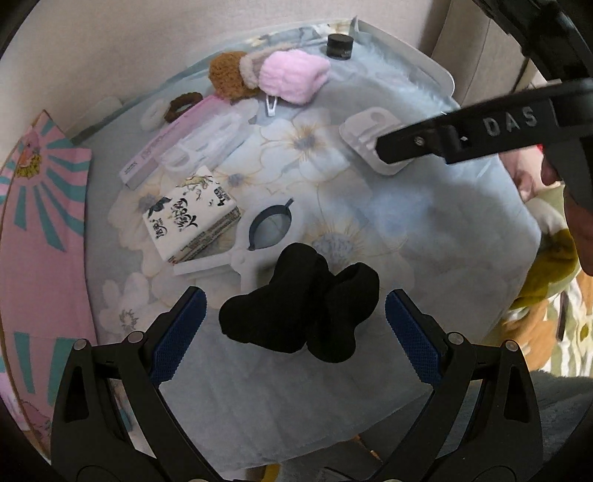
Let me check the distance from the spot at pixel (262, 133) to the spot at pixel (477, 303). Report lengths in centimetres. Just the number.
22.7
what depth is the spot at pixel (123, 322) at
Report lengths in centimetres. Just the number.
13.1
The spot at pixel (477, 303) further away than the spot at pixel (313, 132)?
Nope
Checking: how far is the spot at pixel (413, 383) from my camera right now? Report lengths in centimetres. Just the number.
11.2
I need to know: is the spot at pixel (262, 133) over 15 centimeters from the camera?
Yep
